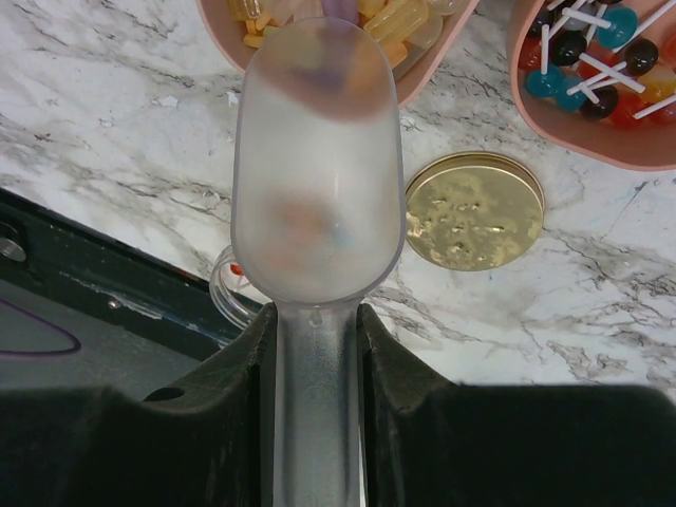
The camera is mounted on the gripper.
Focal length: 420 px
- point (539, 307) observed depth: 30.5 centimeters
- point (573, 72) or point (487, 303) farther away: Point (487, 303)
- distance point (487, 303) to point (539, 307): 3.7 centimeters
